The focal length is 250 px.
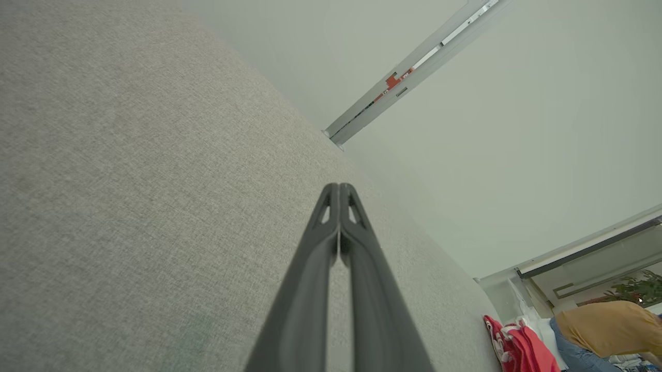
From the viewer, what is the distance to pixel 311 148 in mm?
371

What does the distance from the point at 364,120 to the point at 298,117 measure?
40.3 cm

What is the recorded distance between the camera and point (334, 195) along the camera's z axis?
0.09m

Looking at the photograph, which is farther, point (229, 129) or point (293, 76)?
point (293, 76)

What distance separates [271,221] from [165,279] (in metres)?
0.10

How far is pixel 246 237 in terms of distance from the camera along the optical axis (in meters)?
0.21

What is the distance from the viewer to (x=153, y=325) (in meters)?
0.14

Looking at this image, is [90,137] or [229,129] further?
[229,129]

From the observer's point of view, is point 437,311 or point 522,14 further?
point 522,14

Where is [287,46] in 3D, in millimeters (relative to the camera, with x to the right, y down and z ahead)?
(-113, -348, 666)

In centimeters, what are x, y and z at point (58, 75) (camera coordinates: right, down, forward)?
(-19.4, -7.3, 17.0)

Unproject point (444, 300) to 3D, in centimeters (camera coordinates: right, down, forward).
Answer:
(18.9, 20.4, 41.0)

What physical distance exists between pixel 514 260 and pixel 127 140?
136.5 centimetres

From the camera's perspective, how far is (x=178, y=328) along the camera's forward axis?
0.15 meters

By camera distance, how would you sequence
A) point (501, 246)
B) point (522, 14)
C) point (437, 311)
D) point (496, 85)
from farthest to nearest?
point (501, 246) > point (496, 85) > point (522, 14) > point (437, 311)

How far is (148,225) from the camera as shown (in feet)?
0.53

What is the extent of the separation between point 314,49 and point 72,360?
70.4cm

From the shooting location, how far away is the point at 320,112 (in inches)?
30.17

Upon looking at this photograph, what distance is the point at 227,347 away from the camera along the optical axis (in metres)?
0.16

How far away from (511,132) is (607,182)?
43.8 centimetres

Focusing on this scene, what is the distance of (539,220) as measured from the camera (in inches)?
36.89

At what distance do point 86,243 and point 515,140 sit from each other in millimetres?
956

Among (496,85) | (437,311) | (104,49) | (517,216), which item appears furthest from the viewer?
(517,216)
